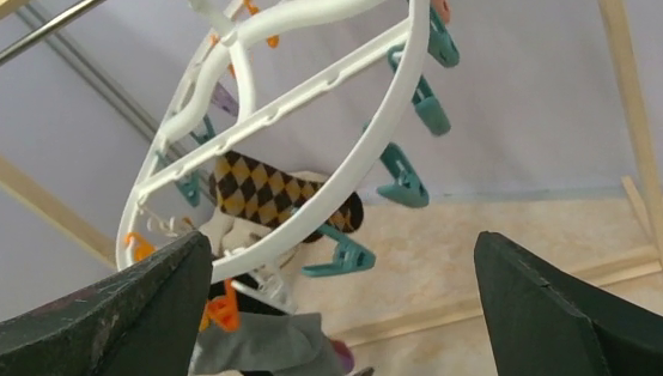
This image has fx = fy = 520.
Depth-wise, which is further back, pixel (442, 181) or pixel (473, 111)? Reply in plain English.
Pixel (442, 181) is the farther one.

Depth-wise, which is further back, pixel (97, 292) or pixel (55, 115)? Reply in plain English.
Pixel (55, 115) is the farther one.

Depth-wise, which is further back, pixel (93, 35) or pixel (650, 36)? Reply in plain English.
Pixel (93, 35) is the farther one.

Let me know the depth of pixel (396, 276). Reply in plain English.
About 80 centimetres.

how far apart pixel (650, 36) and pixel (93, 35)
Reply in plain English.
84 centimetres or so.

